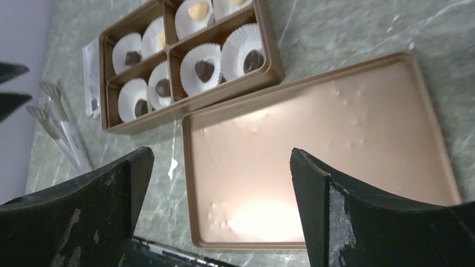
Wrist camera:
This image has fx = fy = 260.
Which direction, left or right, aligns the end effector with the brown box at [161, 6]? left
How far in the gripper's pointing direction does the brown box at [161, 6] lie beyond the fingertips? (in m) 0.361 metres
